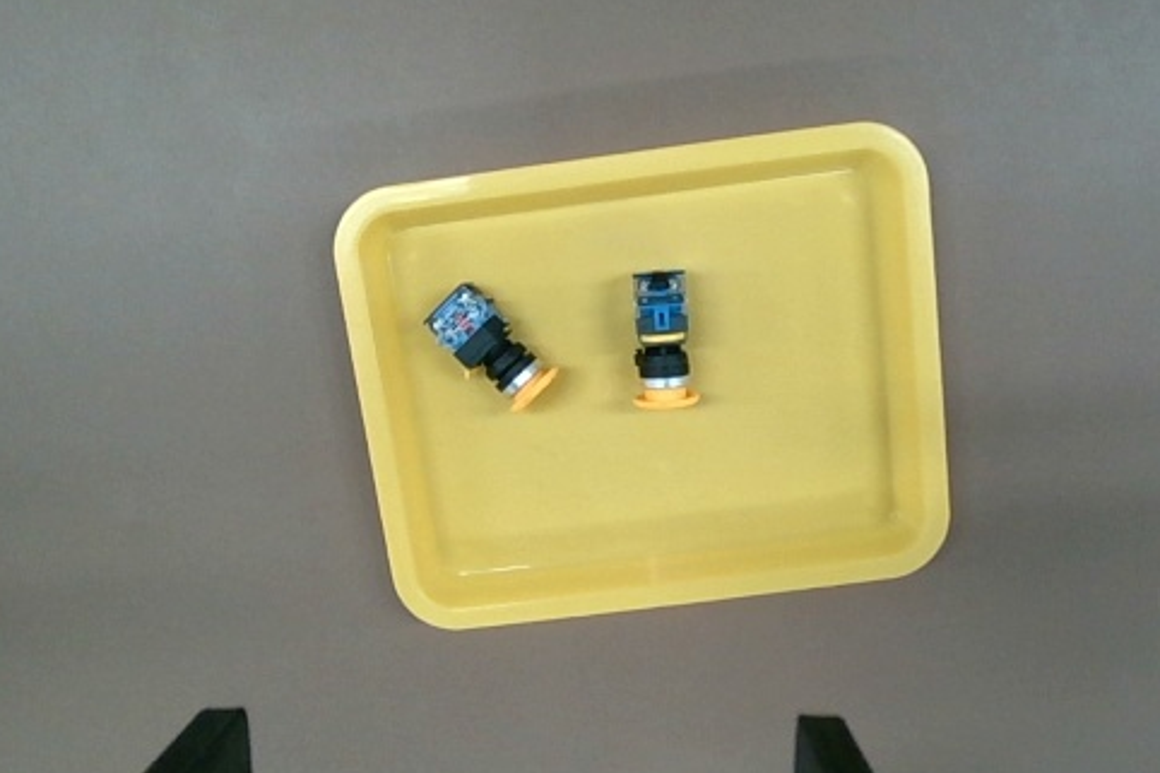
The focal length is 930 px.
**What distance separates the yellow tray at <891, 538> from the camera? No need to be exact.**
0.56m.

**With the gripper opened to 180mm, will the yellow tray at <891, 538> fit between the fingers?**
No.

